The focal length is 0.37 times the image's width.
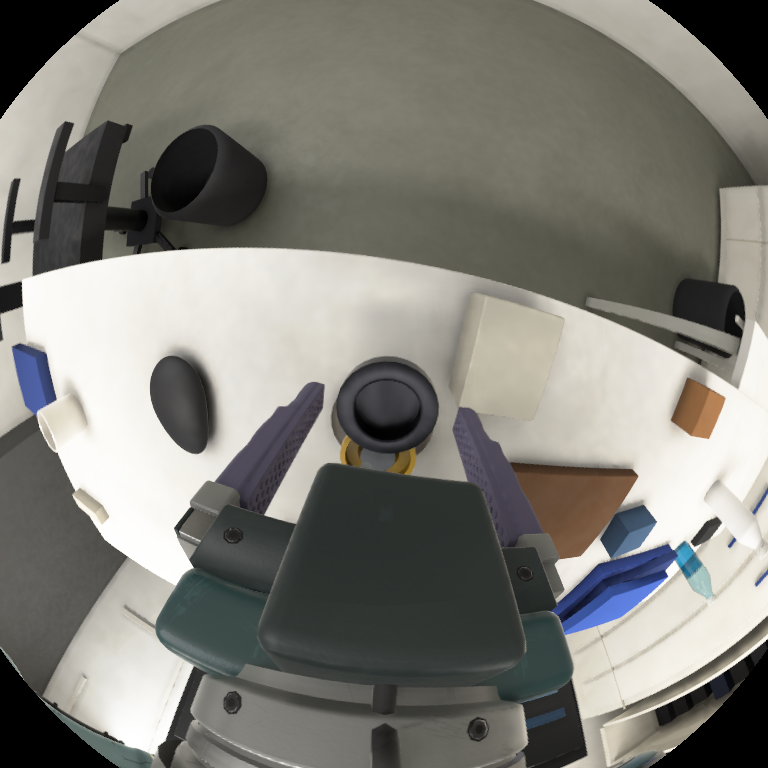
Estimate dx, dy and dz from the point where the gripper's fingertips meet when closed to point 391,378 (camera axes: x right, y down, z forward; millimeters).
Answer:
(1, -18, 5)

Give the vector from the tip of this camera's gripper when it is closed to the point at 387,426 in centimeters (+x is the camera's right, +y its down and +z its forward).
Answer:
(-0.1, 1.6, 3.3)

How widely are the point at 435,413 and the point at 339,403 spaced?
6.3 cm

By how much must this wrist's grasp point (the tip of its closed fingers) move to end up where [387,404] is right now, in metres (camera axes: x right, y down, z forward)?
(-0.001, 0.000, 0.027)

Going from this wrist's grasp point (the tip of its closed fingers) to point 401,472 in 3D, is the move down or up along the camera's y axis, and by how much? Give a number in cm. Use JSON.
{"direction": "down", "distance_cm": 5.9}

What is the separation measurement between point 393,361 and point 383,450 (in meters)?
0.065

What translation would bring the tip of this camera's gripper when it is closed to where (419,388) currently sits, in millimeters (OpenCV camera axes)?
(18, -11, 7)

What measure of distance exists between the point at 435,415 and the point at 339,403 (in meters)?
0.064

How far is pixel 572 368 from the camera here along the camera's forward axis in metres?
0.245

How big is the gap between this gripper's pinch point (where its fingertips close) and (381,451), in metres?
0.043

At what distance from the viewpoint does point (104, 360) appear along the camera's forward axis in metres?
0.274

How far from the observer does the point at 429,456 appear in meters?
0.289

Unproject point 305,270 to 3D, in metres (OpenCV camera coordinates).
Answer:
(-0.069, -0.100, 0.228)

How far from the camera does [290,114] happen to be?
2.263ft

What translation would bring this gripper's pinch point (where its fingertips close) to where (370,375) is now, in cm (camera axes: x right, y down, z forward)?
(-1.2, -2.0, 0.5)

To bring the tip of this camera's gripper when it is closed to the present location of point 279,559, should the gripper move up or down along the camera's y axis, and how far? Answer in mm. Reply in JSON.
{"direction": "down", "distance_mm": 22}

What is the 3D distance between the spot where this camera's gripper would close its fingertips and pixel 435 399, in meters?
0.031

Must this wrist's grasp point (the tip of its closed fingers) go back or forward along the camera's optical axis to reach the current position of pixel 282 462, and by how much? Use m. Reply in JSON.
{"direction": "back", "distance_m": 0.065}

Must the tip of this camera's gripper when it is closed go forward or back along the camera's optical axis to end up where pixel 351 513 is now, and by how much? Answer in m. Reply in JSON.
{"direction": "back", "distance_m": 0.130}

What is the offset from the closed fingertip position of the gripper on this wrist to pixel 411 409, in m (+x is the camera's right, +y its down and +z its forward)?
(0.015, 0.004, 0.027)
